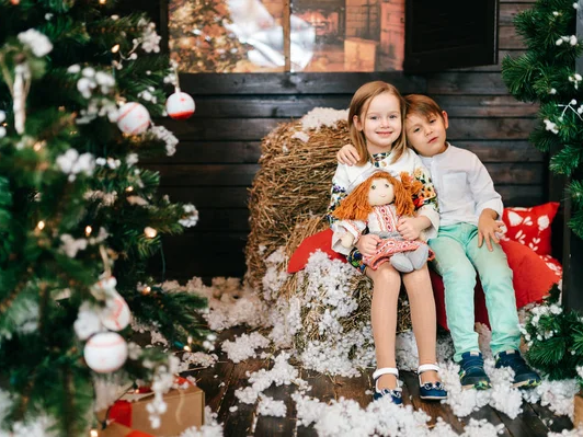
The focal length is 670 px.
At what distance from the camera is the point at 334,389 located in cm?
242

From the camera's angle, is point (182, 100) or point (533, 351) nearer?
point (182, 100)

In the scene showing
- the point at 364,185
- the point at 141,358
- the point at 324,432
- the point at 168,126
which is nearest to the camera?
the point at 141,358

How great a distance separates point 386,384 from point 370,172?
86 cm

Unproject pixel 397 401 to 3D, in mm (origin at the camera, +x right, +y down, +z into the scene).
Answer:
(354, 613, 2225)

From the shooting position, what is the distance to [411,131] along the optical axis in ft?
9.12

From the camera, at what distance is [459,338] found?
245cm

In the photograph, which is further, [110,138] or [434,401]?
[434,401]

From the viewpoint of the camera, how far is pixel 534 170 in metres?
4.17

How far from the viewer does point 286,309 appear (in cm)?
284

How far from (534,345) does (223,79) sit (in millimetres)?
2557

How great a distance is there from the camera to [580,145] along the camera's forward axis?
2.10 metres

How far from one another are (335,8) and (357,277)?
2.11 meters

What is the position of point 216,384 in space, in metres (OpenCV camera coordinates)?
(-0.28, 0.62, 2.46)

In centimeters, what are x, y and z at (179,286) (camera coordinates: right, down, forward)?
(-66, 40, 394)

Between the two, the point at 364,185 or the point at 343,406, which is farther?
the point at 364,185

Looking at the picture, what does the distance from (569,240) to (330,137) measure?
1291mm

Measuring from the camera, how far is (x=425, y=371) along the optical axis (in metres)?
2.33

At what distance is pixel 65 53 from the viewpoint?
168 cm

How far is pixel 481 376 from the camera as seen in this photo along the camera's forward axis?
2.32 metres

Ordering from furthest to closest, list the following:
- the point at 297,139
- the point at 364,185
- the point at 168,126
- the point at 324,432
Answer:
the point at 168,126, the point at 297,139, the point at 364,185, the point at 324,432

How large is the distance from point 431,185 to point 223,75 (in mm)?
1856

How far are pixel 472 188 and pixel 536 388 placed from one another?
88 centimetres
